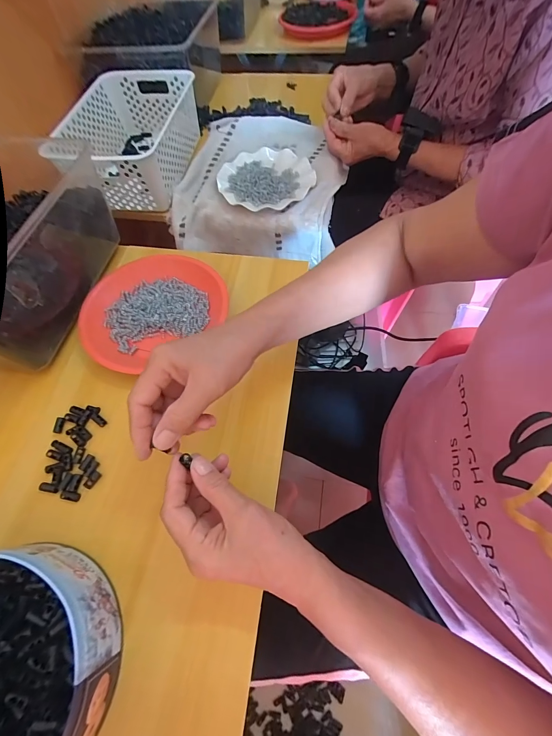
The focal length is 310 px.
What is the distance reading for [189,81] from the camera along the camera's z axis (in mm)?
646

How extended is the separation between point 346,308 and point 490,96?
475 millimetres

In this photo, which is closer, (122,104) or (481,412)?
(481,412)

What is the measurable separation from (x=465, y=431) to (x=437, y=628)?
16.4 centimetres

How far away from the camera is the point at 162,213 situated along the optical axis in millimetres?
611

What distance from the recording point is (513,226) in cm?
23.3

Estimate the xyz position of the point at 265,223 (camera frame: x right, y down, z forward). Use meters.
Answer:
(-0.019, -0.267, 0.582)

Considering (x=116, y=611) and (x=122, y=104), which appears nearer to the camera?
(x=116, y=611)

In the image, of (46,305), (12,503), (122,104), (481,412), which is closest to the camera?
(481,412)

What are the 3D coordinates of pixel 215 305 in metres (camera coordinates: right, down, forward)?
(-0.084, -0.088, 0.439)

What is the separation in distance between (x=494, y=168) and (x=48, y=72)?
2.894 feet

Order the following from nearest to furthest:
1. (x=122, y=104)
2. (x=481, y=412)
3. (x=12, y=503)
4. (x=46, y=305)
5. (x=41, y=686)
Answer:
(x=481, y=412), (x=41, y=686), (x=12, y=503), (x=46, y=305), (x=122, y=104)

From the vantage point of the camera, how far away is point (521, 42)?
0.428 meters

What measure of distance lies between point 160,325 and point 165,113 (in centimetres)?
59.8

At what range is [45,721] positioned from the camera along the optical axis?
0.791ft

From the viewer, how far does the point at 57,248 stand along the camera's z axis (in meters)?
0.395

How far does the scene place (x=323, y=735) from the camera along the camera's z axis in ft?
1.995

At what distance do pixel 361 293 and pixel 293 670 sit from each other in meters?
0.406

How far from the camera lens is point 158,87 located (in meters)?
0.672

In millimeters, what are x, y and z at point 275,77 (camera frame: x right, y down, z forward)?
(-3, -793, 858)

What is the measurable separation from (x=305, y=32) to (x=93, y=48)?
635 mm

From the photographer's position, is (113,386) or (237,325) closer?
(237,325)

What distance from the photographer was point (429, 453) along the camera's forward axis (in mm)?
294
